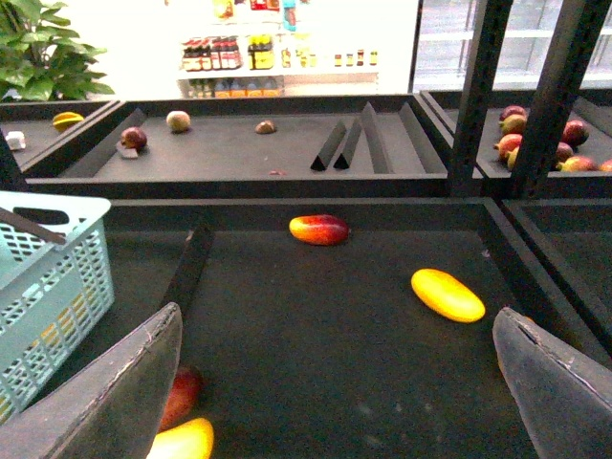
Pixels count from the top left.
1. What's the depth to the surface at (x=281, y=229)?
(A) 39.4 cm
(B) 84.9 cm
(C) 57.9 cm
B
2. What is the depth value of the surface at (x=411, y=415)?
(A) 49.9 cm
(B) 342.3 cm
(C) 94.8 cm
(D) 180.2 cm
A
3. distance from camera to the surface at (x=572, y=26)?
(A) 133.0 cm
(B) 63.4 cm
B
